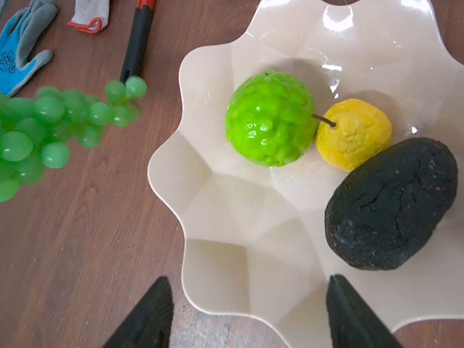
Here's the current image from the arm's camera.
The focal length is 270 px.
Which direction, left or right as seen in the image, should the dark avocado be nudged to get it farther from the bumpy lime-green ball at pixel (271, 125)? Right
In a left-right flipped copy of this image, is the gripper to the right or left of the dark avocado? Right
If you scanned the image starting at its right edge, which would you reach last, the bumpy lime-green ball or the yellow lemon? The bumpy lime-green ball
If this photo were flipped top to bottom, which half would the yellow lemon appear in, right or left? Right
